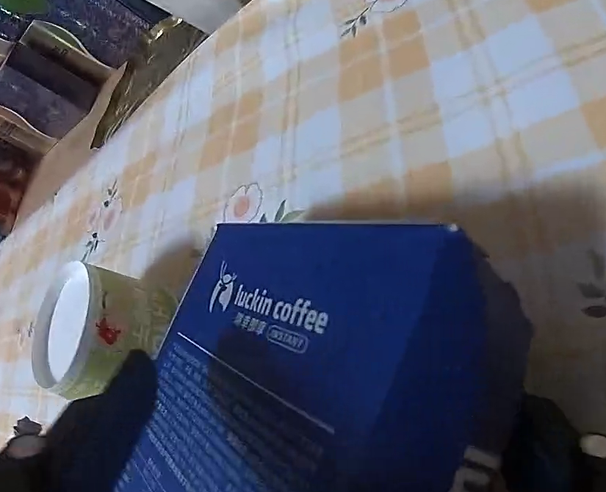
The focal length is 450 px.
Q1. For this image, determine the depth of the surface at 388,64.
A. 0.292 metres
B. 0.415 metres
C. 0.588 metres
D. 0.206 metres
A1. D. 0.206 metres

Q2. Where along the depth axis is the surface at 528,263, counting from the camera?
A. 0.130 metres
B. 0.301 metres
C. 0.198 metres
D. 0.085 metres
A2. A. 0.130 metres

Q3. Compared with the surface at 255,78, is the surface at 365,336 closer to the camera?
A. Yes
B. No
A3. A. Yes

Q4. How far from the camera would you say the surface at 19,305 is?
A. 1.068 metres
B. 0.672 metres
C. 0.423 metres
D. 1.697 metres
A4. C. 0.423 metres

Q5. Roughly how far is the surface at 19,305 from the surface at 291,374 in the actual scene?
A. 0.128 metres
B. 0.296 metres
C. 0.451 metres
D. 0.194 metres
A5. C. 0.451 metres

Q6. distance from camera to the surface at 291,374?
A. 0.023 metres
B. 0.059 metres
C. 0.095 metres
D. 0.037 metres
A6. C. 0.095 metres

